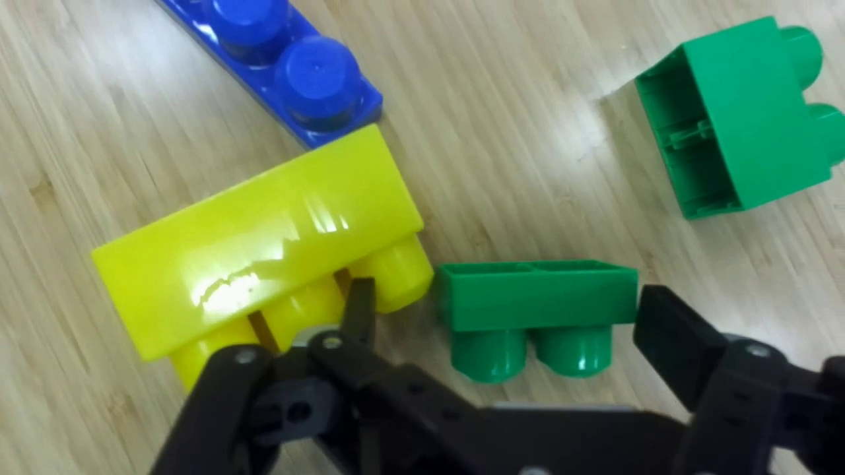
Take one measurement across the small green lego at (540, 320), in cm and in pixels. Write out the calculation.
Actual span ≈ 6.3 cm
Edges: (445, 324), (634, 318)
Span in pixels = sqrt((634 - 445)^2 + (324 - 318)^2) = 189 px
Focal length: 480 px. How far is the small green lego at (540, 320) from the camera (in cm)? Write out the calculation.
Depth = focal length * actual span / span in pixels = 480 * 6.3 / 189 = 16.0 cm
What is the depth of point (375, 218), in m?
0.155
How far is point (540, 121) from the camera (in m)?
0.195
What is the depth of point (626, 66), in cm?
20.1
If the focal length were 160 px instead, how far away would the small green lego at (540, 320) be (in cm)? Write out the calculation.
Depth = focal length * actual span / span in pixels = 160 * 6.3 / 189 = 5.3 cm
